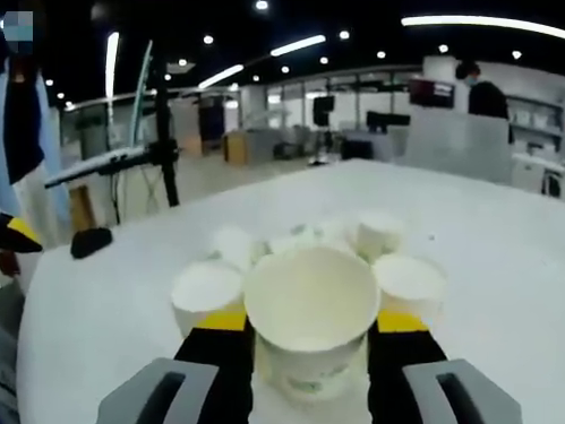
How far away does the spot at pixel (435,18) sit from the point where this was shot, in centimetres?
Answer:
187.8 cm.
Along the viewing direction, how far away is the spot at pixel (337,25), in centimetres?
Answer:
313.0 cm.
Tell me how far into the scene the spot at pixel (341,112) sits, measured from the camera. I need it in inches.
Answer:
186.7 in.
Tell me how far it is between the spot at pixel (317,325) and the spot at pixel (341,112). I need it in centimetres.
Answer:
529.3 cm.
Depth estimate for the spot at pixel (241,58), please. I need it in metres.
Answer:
4.576 m.
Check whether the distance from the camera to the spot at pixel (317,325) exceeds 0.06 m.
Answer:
Yes.
